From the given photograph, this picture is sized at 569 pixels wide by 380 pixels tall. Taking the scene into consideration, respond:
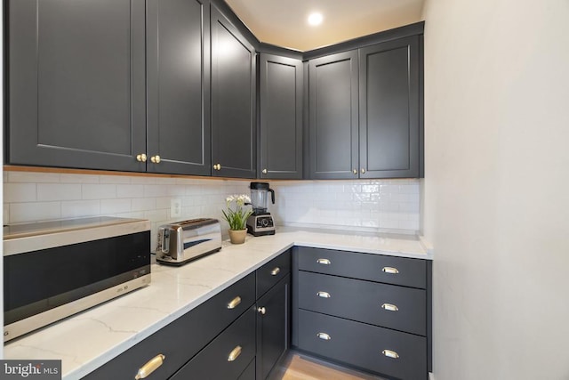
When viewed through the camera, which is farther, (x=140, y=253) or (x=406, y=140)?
(x=406, y=140)

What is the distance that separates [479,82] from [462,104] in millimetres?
167

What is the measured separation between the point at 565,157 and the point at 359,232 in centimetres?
186

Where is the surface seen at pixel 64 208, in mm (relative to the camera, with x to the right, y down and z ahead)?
(-963, 82, 1009)

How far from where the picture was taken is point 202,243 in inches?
54.1

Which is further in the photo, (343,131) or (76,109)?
(343,131)

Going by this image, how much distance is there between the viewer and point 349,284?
1.68 metres

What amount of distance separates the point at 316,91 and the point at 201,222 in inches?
57.8

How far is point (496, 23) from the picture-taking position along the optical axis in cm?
59

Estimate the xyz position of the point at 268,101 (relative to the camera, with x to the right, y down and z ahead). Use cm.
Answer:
(-13, -73, 192)

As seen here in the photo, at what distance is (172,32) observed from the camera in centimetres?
111

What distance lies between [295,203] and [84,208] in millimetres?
1809

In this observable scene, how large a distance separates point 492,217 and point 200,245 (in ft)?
4.31

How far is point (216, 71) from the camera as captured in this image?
4.64ft

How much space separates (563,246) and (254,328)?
1.33 metres

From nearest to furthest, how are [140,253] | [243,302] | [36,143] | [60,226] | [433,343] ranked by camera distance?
[36,143], [60,226], [140,253], [243,302], [433,343]

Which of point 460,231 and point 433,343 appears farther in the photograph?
point 433,343

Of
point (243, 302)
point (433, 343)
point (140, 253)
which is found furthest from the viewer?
point (433, 343)

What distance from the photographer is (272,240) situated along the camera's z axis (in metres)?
1.87

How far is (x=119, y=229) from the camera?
0.91 metres

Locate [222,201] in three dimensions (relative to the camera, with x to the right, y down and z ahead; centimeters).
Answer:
(-54, 10, 202)

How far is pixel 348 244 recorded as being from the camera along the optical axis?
5.71ft

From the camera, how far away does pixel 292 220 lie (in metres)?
2.55
